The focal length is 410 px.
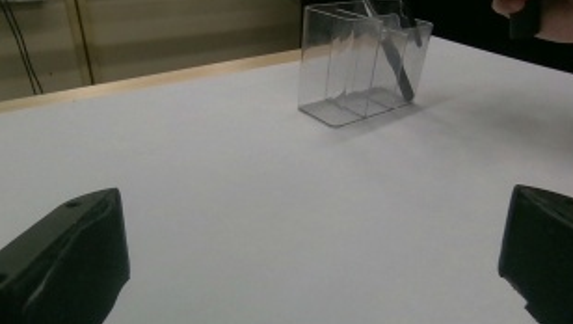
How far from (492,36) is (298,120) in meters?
0.75

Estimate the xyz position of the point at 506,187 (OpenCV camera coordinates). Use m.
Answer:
(0.172, 0.020, 0.319)

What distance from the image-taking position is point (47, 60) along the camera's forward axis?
1.31 metres

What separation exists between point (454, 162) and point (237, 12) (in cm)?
149.8

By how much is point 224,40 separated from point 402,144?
1452 mm

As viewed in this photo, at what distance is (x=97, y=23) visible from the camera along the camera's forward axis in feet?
4.51

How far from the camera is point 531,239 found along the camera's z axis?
87mm

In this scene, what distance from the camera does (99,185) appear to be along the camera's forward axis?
28.6cm

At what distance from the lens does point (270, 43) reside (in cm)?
184.0

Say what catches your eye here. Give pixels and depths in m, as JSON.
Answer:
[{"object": "container", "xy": [345, 66], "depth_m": 0.359}]

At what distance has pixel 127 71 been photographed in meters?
1.51

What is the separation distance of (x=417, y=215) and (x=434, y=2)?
919 millimetres

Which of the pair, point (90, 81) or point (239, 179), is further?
point (90, 81)

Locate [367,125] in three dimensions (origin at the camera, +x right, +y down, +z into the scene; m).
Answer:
(0.079, -0.035, 0.399)

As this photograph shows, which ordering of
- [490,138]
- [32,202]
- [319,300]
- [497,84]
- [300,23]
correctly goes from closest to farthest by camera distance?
[319,300] < [32,202] < [490,138] < [497,84] < [300,23]

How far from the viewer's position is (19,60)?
1.26 metres

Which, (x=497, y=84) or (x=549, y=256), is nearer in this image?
(x=549, y=256)

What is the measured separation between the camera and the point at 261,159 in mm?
331
